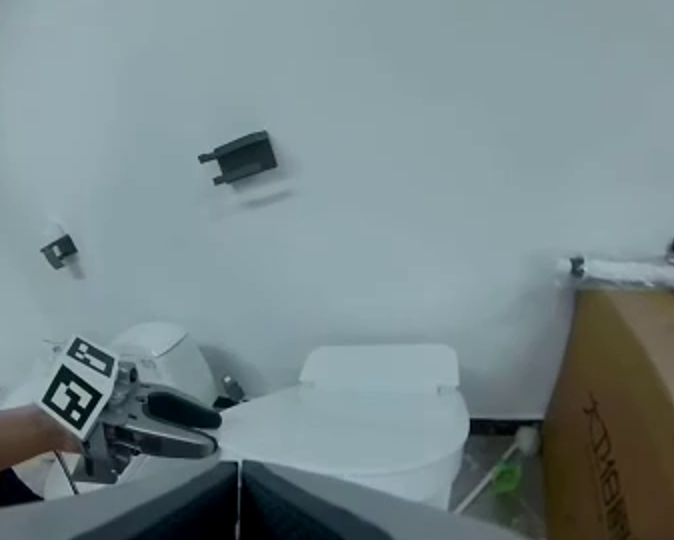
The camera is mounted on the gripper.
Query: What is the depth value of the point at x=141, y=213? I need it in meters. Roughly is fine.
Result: ~0.93 meters
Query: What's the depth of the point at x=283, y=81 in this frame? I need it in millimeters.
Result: ~687 millimeters
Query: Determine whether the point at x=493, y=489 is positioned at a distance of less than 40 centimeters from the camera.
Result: No
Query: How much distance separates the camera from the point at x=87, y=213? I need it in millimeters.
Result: ~977 millimeters
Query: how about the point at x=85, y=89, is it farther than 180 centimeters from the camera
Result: No
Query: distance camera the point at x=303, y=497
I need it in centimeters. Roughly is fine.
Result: ~7 centimeters
